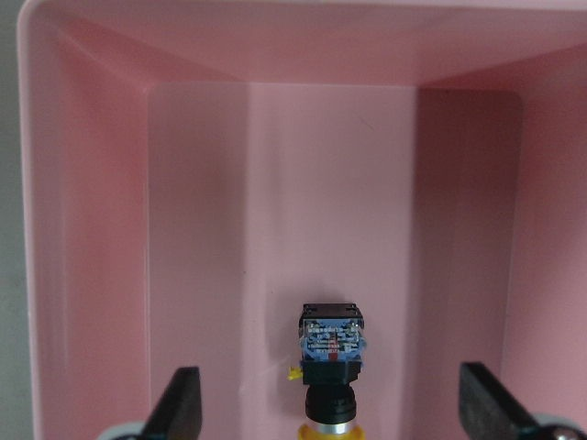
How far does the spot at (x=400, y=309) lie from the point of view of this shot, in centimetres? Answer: Seen from the camera, the spot at (x=400, y=309) lies at a depth of 25.4 centimetres.
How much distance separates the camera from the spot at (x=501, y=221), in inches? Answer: Relative to the camera, the spot at (x=501, y=221) sits at a depth of 9.8 inches.
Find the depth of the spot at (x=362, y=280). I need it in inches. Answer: The distance from the camera to the spot at (x=362, y=280) is 9.9 inches.
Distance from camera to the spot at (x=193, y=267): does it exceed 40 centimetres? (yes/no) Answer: No.
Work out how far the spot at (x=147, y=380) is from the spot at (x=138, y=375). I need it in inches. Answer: Going straight from the spot at (x=147, y=380) to the spot at (x=138, y=375) covers 0.5 inches.
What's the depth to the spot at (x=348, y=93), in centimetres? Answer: The range from the camera to the spot at (x=348, y=93) is 24.3 centimetres.
